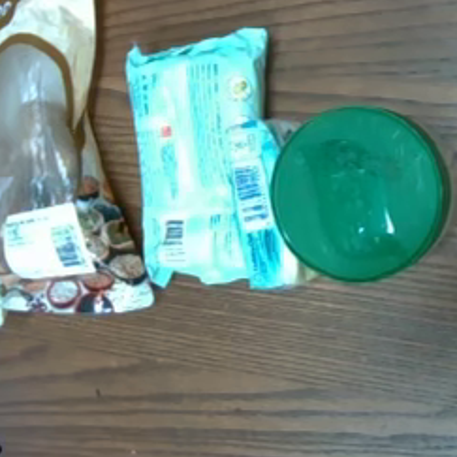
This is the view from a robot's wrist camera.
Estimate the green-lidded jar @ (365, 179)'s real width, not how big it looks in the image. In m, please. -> 0.067 m
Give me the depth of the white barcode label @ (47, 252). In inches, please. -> 13.0 in
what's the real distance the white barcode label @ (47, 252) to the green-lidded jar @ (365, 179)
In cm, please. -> 19.8 cm
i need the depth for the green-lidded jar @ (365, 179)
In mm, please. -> 223 mm
